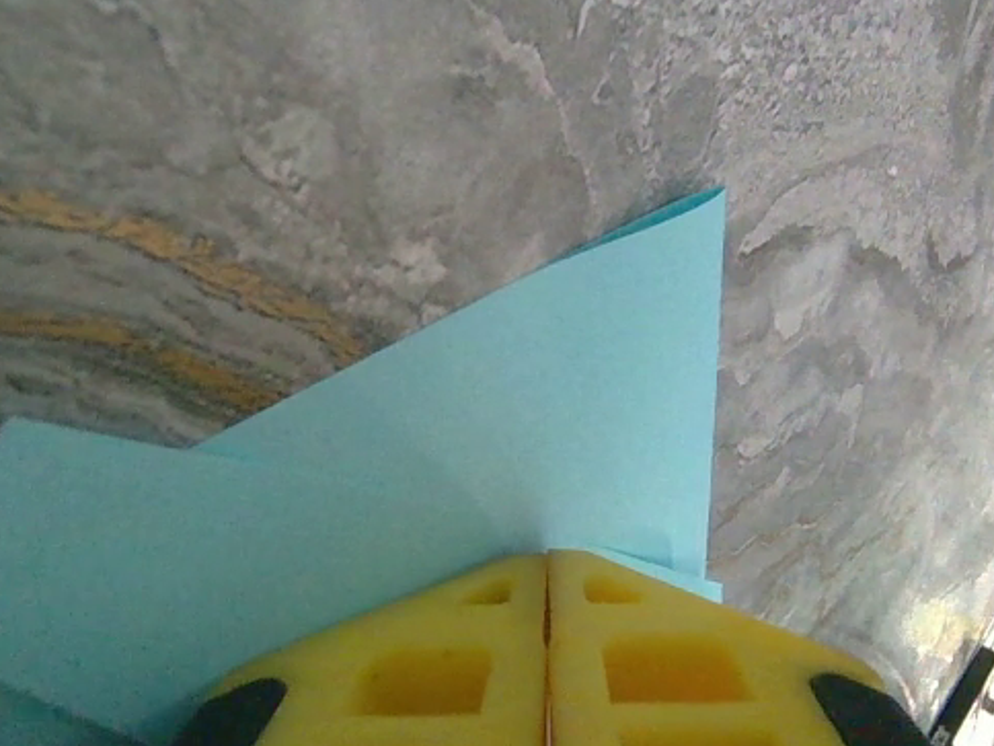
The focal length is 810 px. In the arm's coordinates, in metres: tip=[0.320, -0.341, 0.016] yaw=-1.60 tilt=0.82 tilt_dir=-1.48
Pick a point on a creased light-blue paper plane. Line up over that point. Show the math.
Creased light-blue paper plane: pixel (116, 570)
Spot straight below the gripper: (529, 588)
Error right in the image: about -0.042 m
Error up in the image: about 0.029 m
Image right, in the arm's axes = (cos(yaw), sin(yaw)) = (cos(-1.60), sin(-1.60)) = (-0.029, -1.000)
Image up, in the arm's axes = (-sin(yaw), cos(yaw)) = (1.000, -0.029)
Move = error right * image right + error up * image up = -0.042 * (-0.029, -1.000) + 0.029 * (1.000, -0.029) = (0.030, 0.041) m
New position = tip + move = (0.320, -0.341) + (0.030, 0.041) = (0.350, -0.300) m
Distance to move = sqrt(0.030^2 + 0.041^2) = 0.051 m
Lined up to begin with (within 0.02 m)? 0.051 >= 0.02, so no
